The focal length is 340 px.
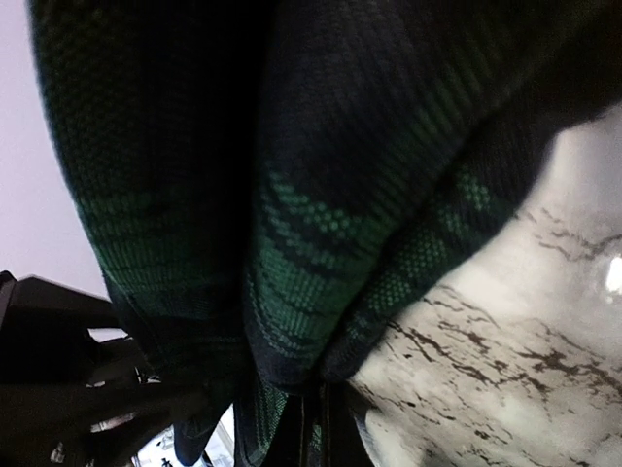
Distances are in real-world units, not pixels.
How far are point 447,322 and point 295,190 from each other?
0.036 metres

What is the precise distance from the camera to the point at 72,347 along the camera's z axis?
12.0 cm

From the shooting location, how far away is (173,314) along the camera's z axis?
8.2 cm

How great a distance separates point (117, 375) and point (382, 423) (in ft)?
0.423

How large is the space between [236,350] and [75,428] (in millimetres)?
63

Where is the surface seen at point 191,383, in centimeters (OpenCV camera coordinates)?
(-3.9, 5.4, 10.5)

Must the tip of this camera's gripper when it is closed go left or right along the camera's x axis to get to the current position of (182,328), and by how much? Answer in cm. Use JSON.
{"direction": "left", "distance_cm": 3.5}

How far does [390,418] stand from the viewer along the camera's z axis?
0.075 m

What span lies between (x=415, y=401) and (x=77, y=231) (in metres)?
0.666

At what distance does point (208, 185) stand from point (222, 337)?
55mm

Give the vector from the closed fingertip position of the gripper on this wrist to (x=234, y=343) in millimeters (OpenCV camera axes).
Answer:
(-23, -16, 9)

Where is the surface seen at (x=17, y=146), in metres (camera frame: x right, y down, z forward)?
(-0.525, -0.155, 0.444)

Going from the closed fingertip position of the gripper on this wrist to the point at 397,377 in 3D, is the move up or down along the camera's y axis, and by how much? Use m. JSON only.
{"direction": "up", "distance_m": 0.018}

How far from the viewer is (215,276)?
7.6cm

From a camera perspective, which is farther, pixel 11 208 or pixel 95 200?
pixel 11 208

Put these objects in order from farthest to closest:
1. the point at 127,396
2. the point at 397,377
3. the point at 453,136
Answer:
the point at 127,396 → the point at 397,377 → the point at 453,136

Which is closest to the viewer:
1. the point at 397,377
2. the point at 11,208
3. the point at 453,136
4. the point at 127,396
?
the point at 453,136

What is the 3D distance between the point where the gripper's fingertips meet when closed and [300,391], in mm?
13

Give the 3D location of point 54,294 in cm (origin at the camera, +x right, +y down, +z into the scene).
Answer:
(-10.1, 2.6, 10.9)

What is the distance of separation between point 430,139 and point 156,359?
0.095m

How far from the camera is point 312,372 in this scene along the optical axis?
0.085 meters

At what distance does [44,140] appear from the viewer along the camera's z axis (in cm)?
47.2

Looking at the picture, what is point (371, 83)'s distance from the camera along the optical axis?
37mm

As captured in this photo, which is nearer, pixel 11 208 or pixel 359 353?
pixel 359 353

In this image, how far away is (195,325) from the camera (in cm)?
9.0

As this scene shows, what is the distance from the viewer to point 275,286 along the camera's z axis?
0.065 meters

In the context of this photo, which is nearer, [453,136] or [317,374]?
[453,136]
